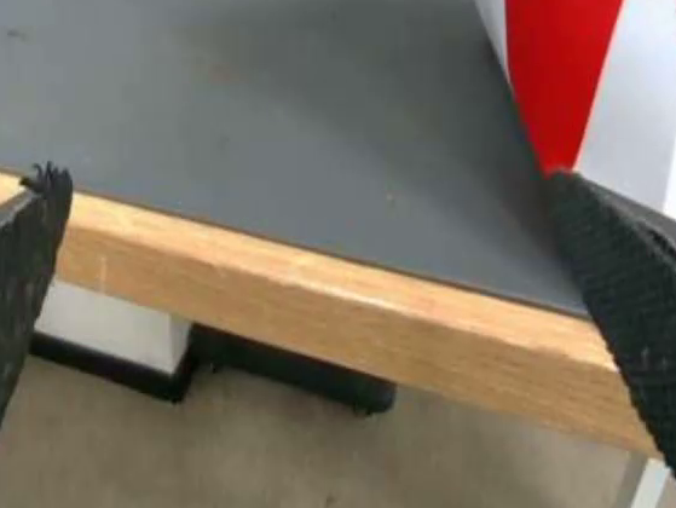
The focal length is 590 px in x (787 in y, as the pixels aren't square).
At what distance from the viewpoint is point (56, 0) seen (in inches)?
16.36

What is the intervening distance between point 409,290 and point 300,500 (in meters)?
0.932

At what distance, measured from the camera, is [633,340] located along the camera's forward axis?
11.1 centimetres

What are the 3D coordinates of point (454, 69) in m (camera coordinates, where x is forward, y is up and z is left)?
(0.381, 0.089, -0.073)

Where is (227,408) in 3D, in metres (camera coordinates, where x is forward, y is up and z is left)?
(1.230, -0.238, 0.232)

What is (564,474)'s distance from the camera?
119.9cm

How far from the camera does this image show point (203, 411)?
3.985 feet

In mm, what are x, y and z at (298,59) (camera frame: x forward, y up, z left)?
(368, 93, 26)

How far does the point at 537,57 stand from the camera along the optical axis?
237mm

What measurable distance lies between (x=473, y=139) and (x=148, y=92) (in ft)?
0.587

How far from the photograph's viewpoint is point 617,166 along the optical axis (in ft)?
0.693

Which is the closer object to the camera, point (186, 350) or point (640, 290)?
point (640, 290)

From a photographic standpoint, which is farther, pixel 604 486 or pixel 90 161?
pixel 604 486

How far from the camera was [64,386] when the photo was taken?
122.3 cm

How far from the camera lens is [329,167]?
0.932 feet

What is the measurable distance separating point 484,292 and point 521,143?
107 mm

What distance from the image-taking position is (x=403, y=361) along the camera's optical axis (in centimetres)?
23.9

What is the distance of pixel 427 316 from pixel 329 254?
0.140ft

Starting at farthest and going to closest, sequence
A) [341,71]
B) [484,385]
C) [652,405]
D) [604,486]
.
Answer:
[604,486] → [341,71] → [484,385] → [652,405]

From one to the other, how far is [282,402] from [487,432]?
1.372ft

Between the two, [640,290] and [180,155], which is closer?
[640,290]

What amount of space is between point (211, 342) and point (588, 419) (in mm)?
1113

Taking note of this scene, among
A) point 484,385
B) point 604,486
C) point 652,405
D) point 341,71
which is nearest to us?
point 652,405
